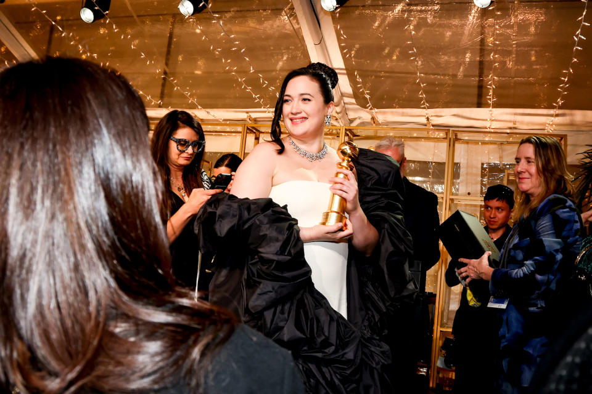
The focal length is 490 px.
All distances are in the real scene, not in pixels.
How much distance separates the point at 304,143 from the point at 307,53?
374 centimetres

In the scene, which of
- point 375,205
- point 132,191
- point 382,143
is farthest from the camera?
point 382,143

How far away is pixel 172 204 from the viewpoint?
2.65 metres

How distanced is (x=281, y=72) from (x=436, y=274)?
3.38 metres

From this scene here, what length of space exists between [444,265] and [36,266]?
5855mm

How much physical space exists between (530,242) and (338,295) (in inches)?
44.7

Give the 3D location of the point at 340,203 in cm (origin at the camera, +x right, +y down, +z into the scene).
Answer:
(18, 3, 195)

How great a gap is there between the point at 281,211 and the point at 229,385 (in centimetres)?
123

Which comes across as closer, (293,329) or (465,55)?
(293,329)

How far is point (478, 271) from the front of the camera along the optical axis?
3.05 metres

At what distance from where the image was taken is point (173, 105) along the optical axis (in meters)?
7.22

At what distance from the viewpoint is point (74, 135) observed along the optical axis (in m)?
0.67

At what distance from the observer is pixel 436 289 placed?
6270mm

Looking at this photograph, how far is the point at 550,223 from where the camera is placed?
2463 mm

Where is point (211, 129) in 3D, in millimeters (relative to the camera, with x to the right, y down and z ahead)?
(-1231, -981, 7047)

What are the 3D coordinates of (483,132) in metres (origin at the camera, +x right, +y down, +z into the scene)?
(2.35, -0.81, 6.11)

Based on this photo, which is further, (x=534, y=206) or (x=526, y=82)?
(x=526, y=82)

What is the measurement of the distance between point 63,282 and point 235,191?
4.51ft

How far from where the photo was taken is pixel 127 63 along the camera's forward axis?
6.42 meters

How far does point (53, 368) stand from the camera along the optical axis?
61 cm

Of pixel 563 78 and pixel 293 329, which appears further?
pixel 563 78

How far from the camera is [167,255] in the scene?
768 mm

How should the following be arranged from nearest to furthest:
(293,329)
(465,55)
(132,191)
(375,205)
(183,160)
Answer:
1. (132,191)
2. (293,329)
3. (375,205)
4. (183,160)
5. (465,55)
